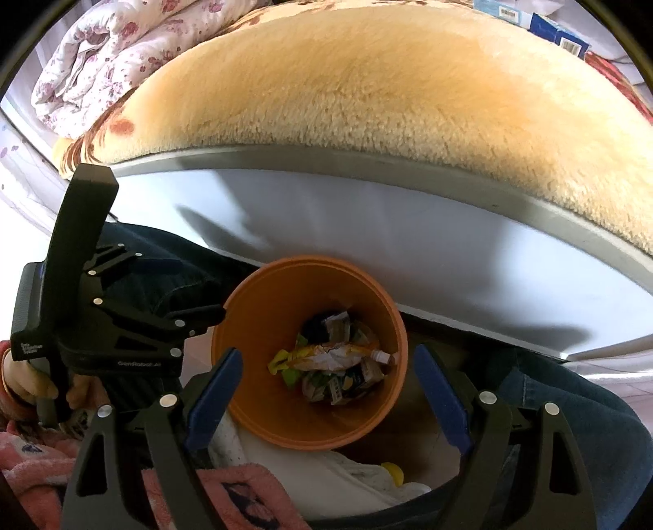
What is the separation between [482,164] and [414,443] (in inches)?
18.43

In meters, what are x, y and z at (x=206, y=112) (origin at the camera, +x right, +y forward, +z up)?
(-0.071, 0.108, 0.099)

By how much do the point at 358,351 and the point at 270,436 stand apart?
0.174m

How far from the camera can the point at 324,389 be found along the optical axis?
0.448m

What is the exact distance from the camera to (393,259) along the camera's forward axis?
10.81 inches

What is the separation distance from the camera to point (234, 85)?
0.094 metres

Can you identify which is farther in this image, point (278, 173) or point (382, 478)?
point (382, 478)

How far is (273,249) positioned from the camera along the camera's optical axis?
0.404 m

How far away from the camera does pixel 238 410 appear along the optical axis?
0.263 metres

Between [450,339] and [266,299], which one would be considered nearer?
[266,299]

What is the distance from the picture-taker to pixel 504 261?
0.179m

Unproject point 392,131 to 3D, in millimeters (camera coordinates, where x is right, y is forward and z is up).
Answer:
(26, 89, 64)

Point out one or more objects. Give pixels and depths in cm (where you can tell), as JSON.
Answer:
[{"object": "fuzzy yellow blanket", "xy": [367, 102], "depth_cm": 8.2}, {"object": "floral quilt", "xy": [102, 53]}, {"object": "blue-and-white medicine box", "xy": [552, 32]}]

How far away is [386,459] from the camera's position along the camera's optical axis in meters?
0.381

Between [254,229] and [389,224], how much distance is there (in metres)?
0.213

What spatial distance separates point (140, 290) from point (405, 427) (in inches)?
18.83

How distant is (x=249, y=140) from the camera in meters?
0.120
